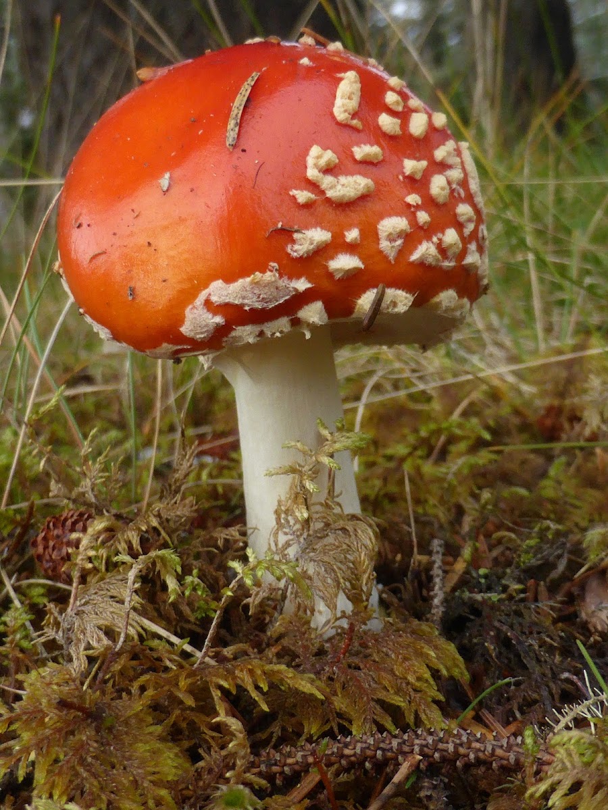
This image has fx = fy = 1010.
Camera distance of the dried fern frond at (325, 528)? -> The dried fern frond at (325, 528) sits about 238 mm away.
Work out how far the mushroom base at (284, 418) is from the camera's viewpoint. -> Approximately 257 mm.
What is the depth separation between the brown dry twig at (400, 750) and the point at (181, 619), the farther of the two? -> Depth difference is 42 mm.
Estimate depth: the brown pine cone at (59, 542). -> Somewhere near 255 mm.
Guess how far the fly agaric mushroom at (273, 231) is from the lens. -> Roughly 215 mm from the viewpoint.
Find the distance between the point at (149, 129) and the camera. -> Approximately 229 mm.
For the log: distance between the mushroom base at (284, 418) and the fly agaric mushroom at (273, 231)? -> approx 59 mm
